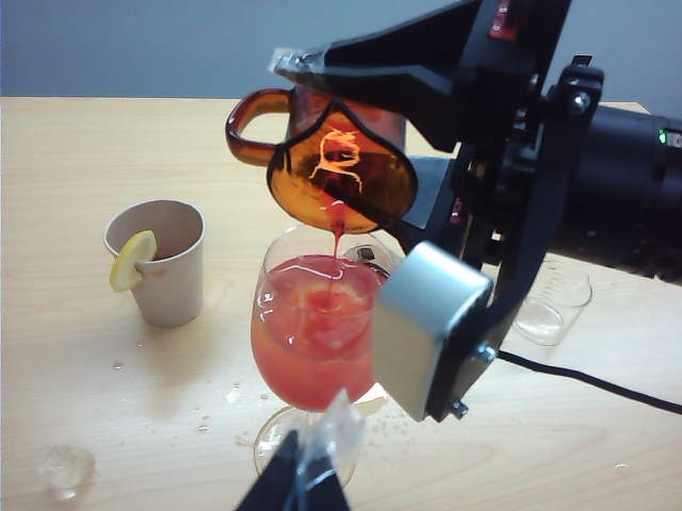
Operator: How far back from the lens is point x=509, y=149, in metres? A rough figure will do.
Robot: 0.17 metres
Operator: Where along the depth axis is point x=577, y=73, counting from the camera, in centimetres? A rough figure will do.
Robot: 15 centimetres
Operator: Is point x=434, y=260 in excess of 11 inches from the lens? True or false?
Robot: False
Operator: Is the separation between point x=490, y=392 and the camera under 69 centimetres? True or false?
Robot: True
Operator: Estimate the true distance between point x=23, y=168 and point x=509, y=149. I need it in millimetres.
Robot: 591 millimetres
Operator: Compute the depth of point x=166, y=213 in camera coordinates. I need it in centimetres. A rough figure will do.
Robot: 42 centimetres
